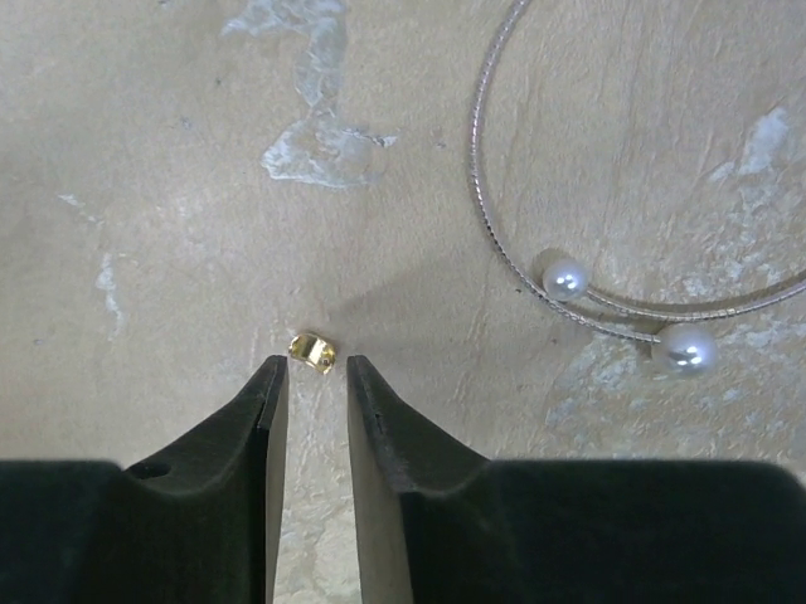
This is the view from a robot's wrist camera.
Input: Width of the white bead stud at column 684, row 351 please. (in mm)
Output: 17mm
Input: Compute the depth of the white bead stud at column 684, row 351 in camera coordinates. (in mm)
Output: 147mm
